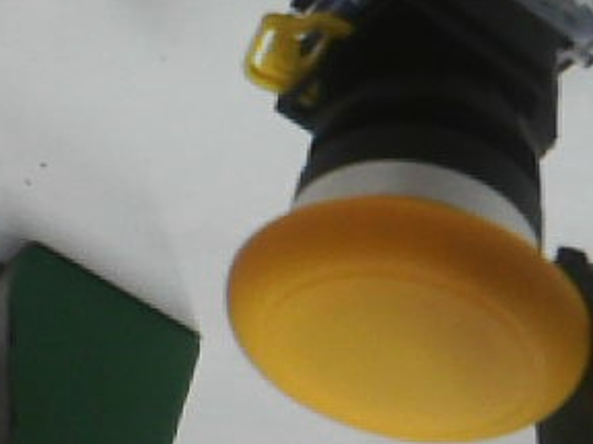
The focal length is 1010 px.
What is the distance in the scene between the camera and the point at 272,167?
0.640 feet

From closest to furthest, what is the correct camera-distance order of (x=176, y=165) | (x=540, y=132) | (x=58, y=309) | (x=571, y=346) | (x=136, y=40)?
(x=571, y=346), (x=540, y=132), (x=136, y=40), (x=176, y=165), (x=58, y=309)

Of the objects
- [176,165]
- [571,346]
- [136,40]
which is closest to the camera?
[571,346]

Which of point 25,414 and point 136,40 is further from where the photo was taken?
point 25,414

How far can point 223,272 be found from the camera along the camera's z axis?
0.22 m

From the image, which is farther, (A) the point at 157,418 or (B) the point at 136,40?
(A) the point at 157,418

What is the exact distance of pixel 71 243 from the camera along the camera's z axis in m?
0.23

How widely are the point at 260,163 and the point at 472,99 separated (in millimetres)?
90

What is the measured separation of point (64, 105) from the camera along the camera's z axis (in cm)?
19.3

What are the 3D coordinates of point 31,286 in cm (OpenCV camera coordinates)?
(-5.8, 1.4, 22.5)

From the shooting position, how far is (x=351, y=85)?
116 millimetres

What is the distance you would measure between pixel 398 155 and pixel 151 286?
0.14 meters

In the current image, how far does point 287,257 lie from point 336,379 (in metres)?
0.02

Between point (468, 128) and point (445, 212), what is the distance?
0.71 inches

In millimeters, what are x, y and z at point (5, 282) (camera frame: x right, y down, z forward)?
(-34, 7, 117)

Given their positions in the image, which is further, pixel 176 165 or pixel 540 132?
pixel 176 165

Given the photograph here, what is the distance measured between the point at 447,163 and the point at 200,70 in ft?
0.28

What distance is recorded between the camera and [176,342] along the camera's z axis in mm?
241

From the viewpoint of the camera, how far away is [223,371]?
0.26 metres

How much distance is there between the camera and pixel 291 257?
0.315 ft

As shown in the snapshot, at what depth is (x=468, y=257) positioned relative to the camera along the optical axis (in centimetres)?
9.1

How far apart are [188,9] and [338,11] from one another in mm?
55

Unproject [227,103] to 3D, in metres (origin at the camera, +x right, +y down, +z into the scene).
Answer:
(-0.013, -0.022, 0.184)
